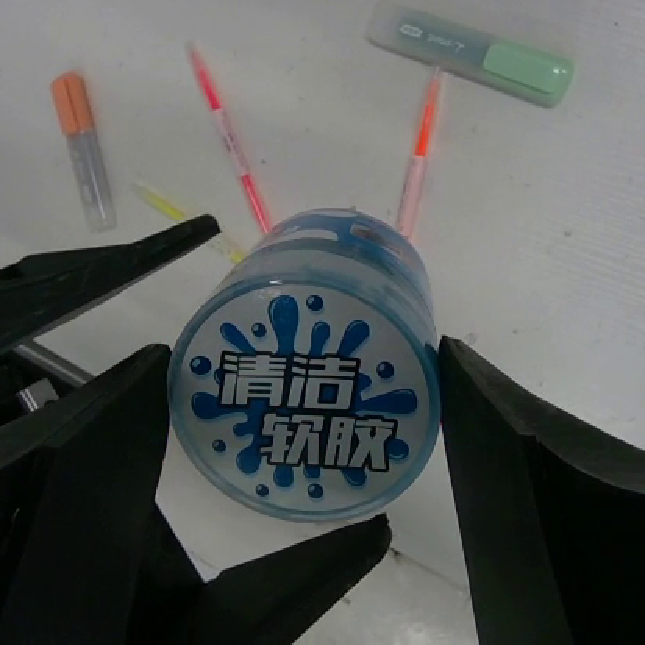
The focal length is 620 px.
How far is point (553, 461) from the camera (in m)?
0.076
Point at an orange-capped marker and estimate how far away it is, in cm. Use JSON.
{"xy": [69, 94], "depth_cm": 45.6}
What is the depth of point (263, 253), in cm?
15.4
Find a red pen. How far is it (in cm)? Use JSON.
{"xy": [205, 81], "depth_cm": 41.9}
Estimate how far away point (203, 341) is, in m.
0.140
